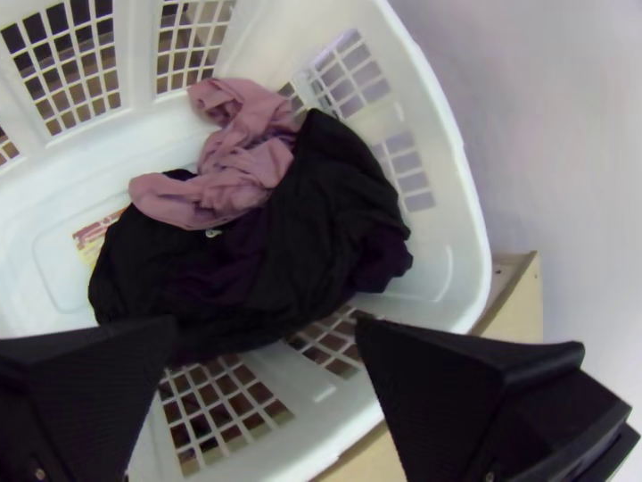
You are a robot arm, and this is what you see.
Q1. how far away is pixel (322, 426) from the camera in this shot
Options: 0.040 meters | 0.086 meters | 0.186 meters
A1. 0.186 meters

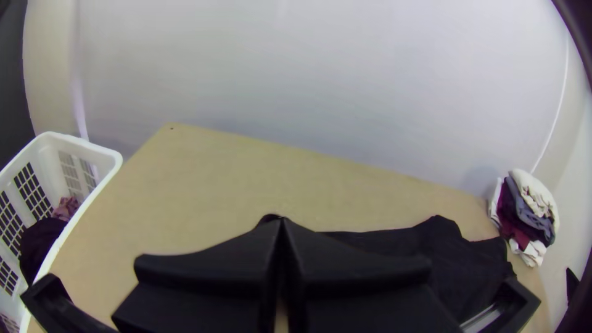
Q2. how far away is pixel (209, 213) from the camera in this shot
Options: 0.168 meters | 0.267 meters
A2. 0.267 meters

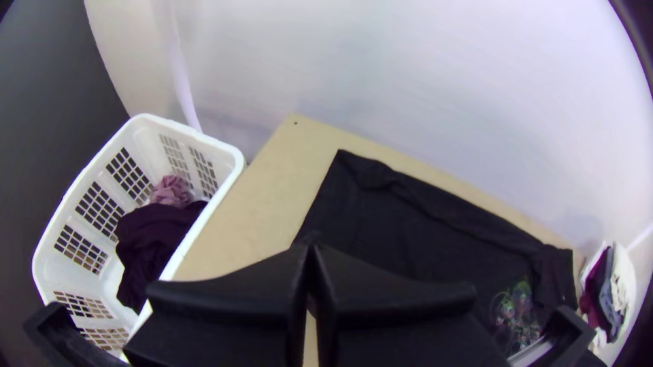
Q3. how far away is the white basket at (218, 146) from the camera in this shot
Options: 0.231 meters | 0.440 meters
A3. 0.440 meters

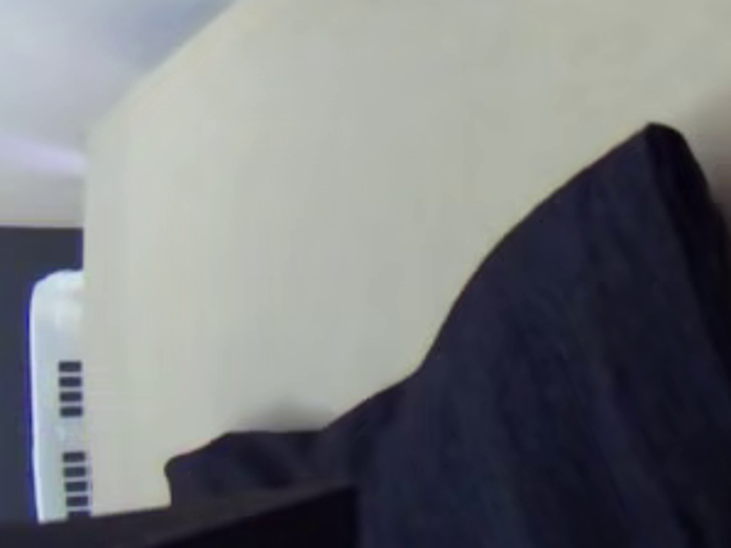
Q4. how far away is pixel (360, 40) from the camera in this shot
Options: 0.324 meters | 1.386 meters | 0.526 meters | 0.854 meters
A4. 0.324 meters

